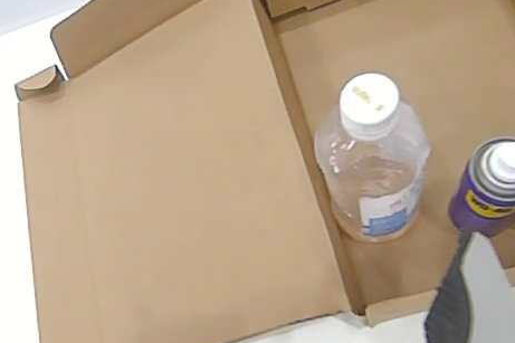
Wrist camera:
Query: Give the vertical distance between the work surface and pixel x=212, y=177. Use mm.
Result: 48 mm
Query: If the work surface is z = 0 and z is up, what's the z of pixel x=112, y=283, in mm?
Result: 26 mm
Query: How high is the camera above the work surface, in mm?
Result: 443 mm
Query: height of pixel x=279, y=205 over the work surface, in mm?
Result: 60 mm
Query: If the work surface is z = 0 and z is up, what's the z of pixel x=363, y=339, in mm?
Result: 0 mm
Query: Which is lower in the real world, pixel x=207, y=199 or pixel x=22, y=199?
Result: pixel x=22, y=199
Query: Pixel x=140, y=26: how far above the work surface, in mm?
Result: 47 mm
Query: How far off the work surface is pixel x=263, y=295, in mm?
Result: 55 mm
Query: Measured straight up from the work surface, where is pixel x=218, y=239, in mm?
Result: 48 mm
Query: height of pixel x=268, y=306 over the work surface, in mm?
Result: 56 mm
